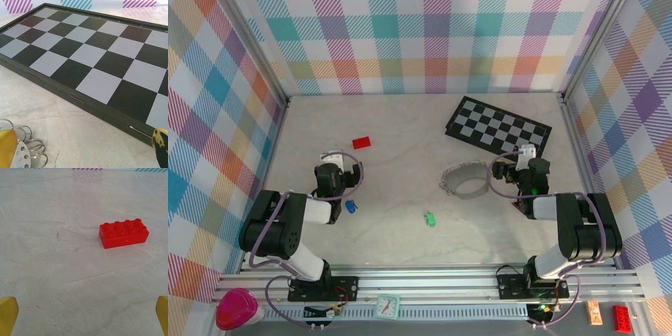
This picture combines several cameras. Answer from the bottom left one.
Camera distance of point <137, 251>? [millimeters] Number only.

193

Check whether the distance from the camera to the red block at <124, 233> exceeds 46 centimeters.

no

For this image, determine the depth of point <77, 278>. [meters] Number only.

0.168

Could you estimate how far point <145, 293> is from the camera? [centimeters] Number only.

15.5

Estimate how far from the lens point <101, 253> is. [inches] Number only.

7.6

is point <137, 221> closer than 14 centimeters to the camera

no

